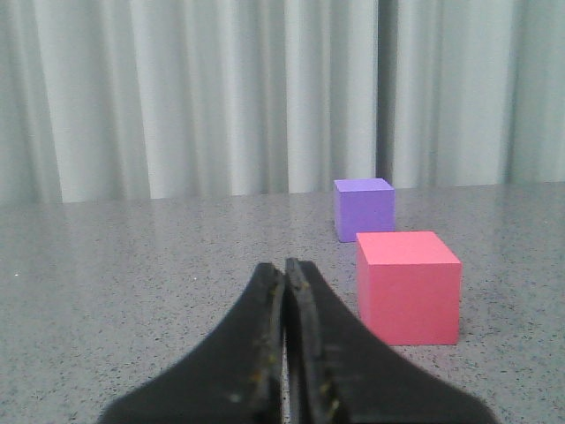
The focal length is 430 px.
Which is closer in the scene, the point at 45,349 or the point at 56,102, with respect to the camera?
the point at 45,349

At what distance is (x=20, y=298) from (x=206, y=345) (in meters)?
0.398

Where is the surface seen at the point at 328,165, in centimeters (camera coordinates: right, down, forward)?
(7.9, -4.6, 74.5)

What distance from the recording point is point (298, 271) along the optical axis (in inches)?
4.37

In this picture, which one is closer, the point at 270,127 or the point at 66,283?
the point at 66,283

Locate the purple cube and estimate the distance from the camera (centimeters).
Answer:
(364, 208), 48.4 centimeters

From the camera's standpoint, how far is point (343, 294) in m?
0.376

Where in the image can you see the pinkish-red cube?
(408, 287)

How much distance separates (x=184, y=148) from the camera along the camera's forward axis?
73.5 centimetres

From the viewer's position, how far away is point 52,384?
0.277 m

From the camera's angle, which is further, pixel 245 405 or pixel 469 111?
pixel 469 111

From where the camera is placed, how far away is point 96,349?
1.024 feet

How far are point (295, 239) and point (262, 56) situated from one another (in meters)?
0.343

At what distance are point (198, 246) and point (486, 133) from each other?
1.657ft

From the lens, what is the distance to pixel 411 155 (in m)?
0.723

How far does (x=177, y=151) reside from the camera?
0.729 metres

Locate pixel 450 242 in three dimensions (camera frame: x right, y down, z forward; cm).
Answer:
(18.6, 5.6, 48.3)

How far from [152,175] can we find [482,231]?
499mm

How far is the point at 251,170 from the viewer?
0.729 meters
